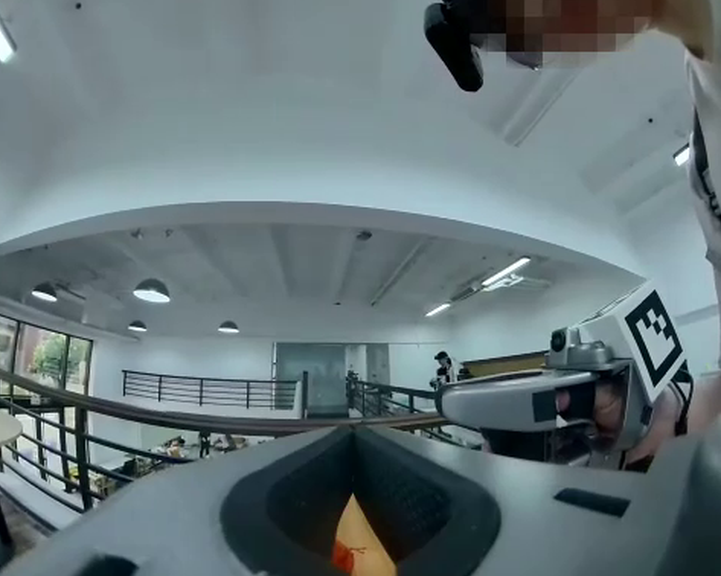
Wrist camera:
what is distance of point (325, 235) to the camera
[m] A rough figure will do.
4.0 m.
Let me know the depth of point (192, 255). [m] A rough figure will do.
4.0 m.
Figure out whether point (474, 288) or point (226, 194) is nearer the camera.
Point (226, 194).
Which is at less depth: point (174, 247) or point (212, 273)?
Point (174, 247).
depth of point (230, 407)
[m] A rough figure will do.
5.3 m.
